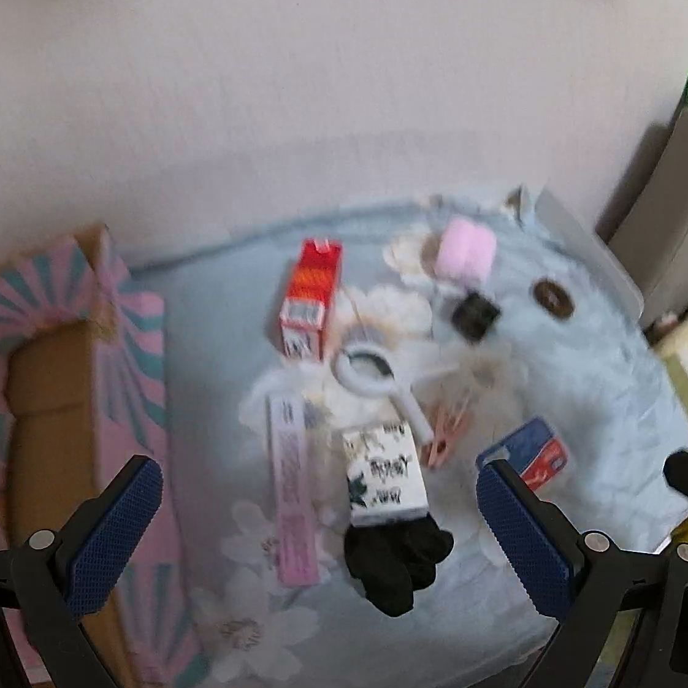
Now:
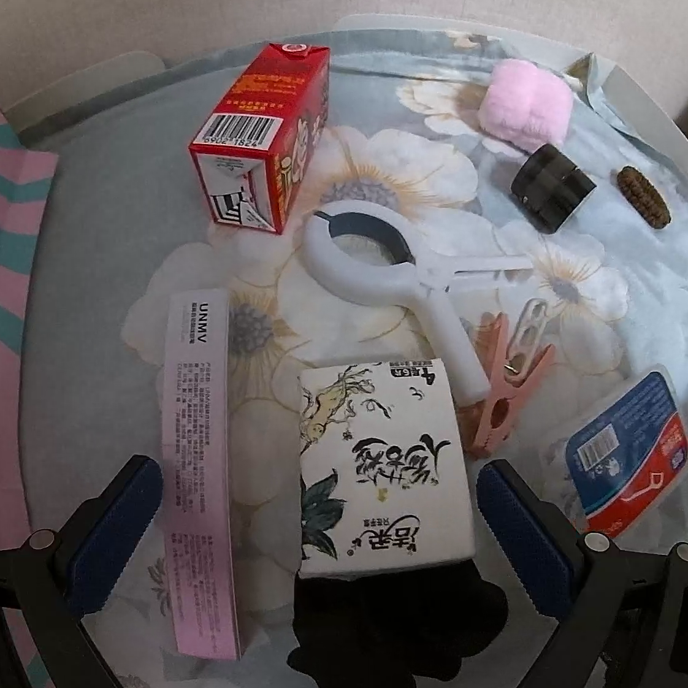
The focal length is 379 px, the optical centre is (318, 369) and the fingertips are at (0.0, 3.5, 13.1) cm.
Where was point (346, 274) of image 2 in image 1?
[359, 384]
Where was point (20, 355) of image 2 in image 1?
[166, 430]
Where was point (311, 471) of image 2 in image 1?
[351, 474]
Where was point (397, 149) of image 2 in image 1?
[384, 302]
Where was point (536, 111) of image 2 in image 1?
[469, 263]
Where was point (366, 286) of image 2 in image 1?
[370, 389]
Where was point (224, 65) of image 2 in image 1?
[270, 235]
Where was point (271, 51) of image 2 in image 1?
[309, 249]
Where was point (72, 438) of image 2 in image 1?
[212, 476]
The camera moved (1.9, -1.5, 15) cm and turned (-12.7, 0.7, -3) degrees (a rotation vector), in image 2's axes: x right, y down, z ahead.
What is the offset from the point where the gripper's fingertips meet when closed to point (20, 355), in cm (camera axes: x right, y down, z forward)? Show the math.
Same point in image 1: (166, 430)
Lens distortion: too large to triangulate
Depth ≈ 15.1 cm
Right of the camera ≈ -15.4 cm
Down from the camera ≈ -0.7 cm
From the fingertips = (right, down, depth) − fingertips = (-15.4, -0.7, 15.1) − (0.0, 3.5, 13.1) = (-15.4, -4.2, 2.0) cm
Between the fingers? no
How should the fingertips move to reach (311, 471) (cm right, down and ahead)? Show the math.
Same point in image 1: (351, 474)
Lens distortion: small
Without the rotation = (351, 474) rotated by (12.7, -0.7, 3) degrees = (342, 389)
Parallax in y = 389 − 471 = -82 px
Pixels from centre = 389 − 369 = 20 px
Depth = (focal length × move down − pixels from centre × move ahead) ÷ parallax = (379 × (-1.5) − 20 × 15) ÷ (-82) = (-568.5 − 300) ÷ (-82) = -868.5 ÷ (-82) = 10.6 cm
Right of the camera = (x − centre x) × depth ÷ focal length = (311 − 318) × 10.6 ÷ 379 = -0.2 cm
Down from the camera = (y − centre y) × depth ÷ focal length = (471 − 369) × 10.6 ÷ 379 = 2.9 cm
From the fingertips = (right, down, depth) − fingertips = (-0.2, 2.9, 10.6) − (0.0, 3.5, 13.1) = (-0.2, -0.6, -2.5) cm
Between the fingers? maybe
